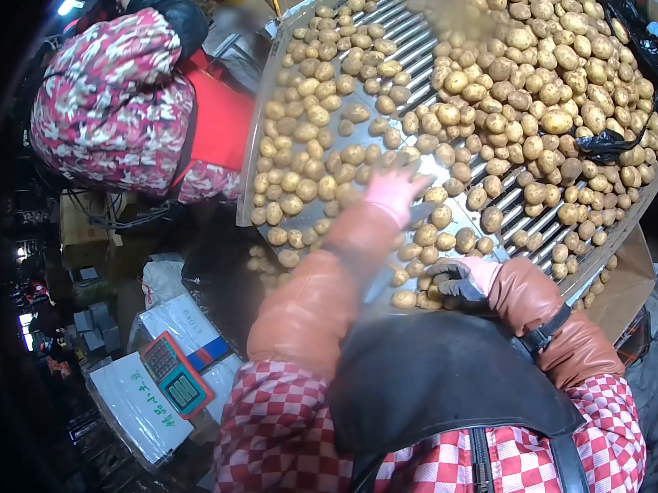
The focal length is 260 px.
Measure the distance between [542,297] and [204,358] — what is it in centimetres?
95.7

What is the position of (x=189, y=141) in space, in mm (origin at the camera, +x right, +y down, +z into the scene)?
(-312, -222, 464)

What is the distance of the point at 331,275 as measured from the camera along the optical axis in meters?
0.35

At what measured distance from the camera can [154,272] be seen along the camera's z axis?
1.05 metres

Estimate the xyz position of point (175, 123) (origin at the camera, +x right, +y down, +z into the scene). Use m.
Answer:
(-0.308, -0.232, 0.389)

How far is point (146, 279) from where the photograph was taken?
3.596ft

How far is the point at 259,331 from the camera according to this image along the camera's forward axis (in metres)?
0.29

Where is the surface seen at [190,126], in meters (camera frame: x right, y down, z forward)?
(-0.310, -0.252, 0.451)

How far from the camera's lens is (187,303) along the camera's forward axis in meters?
0.93

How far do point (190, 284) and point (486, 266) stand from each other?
0.79 meters

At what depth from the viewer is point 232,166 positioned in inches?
23.19

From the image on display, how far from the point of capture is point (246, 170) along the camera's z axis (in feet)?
1.95

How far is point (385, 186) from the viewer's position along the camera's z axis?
0.46m

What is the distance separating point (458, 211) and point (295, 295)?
0.38m

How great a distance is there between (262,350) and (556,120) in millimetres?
619

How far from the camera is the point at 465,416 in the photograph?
0.466ft

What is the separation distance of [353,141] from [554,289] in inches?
19.45
